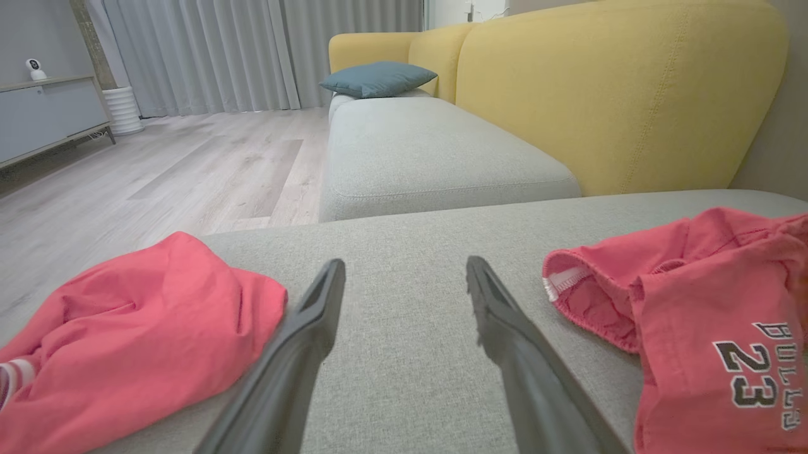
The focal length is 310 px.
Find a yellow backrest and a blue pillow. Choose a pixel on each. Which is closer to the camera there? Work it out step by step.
Yellow backrest: pixel (618, 94), depth ≈ 59.7 cm
Blue pillow: pixel (377, 77), depth ≈ 155.9 cm
Comparison: 59.7 < 155.9
Answer: yellow backrest
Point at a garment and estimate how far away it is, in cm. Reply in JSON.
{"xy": [694, 297], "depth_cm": 17.7}
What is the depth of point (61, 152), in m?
2.140
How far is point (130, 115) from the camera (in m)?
2.509
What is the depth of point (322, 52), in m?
3.216
